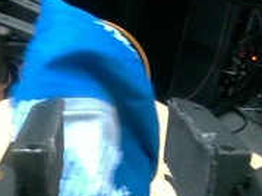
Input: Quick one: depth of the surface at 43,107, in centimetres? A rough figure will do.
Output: 9 centimetres, roughly.
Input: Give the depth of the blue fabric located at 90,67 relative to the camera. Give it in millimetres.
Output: Roughly 136 millimetres from the viewpoint.
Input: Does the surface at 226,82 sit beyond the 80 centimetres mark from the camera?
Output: yep
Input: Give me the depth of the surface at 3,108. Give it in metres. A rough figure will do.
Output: Around 0.65 metres.
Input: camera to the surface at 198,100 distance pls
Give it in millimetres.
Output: Maybe 1841 millimetres.
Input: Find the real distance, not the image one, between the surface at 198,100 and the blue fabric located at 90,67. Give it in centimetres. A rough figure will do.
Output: I get 175 centimetres.
